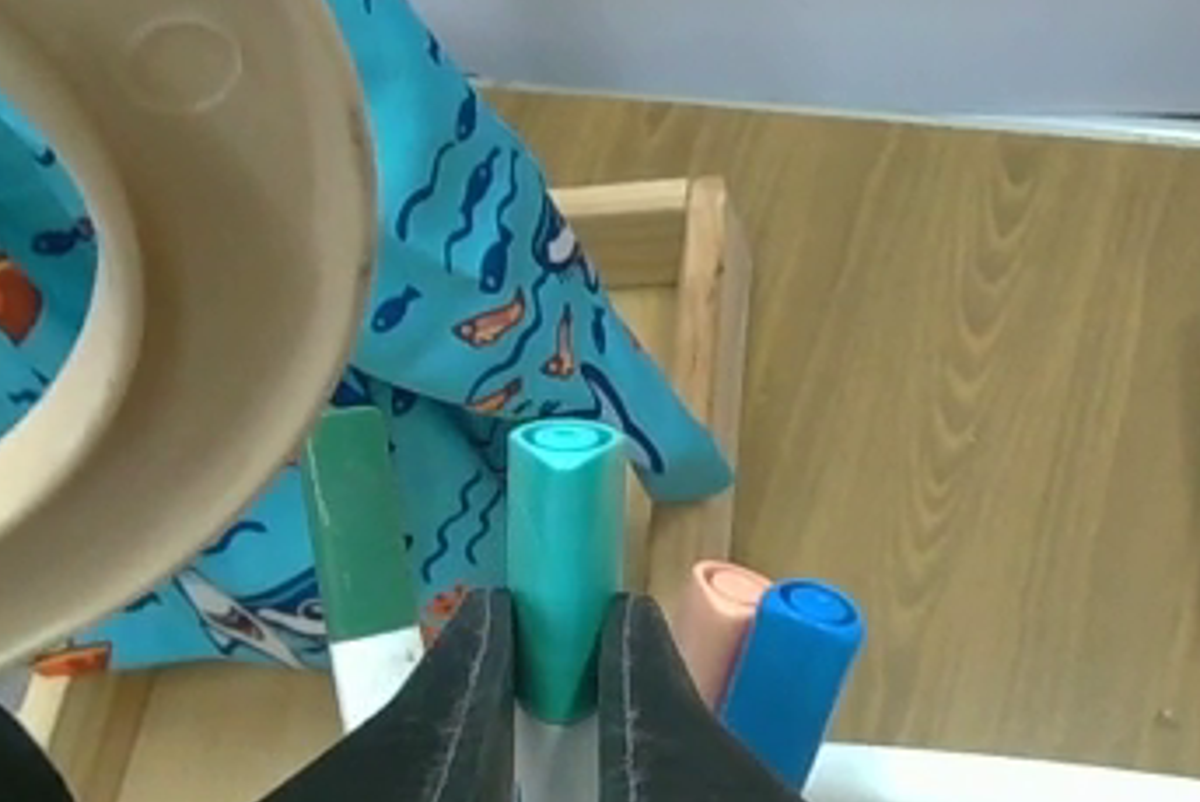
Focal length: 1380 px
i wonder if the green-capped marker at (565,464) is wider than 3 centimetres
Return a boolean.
false
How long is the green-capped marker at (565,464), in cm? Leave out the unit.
3.3
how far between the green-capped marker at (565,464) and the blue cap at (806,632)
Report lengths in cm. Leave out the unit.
3.4
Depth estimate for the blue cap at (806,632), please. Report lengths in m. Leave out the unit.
0.152
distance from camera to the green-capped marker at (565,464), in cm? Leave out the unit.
14.2
